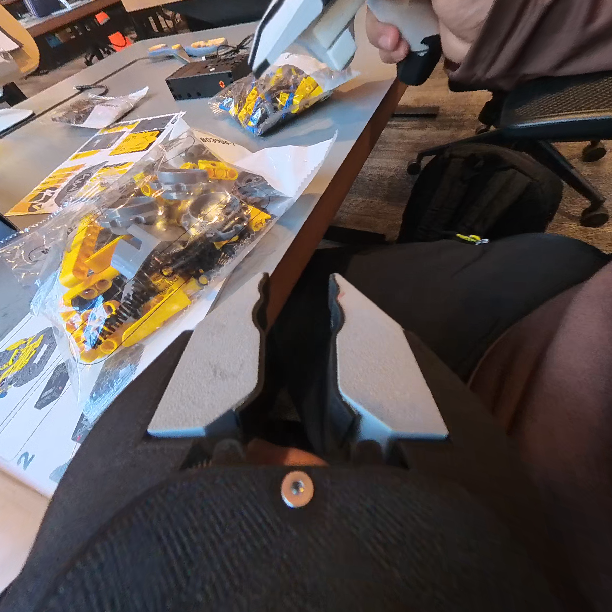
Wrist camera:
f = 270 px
Taking 10 inches as the threshold, is the point at 138,344 beyond it from the camera?
no

Taking 80 inches as the threshold, is the point at 558,232 beyond it from the camera?
no

Taking 10 inches as the threshold, is the point at 49,423 beyond it from the camera?
no

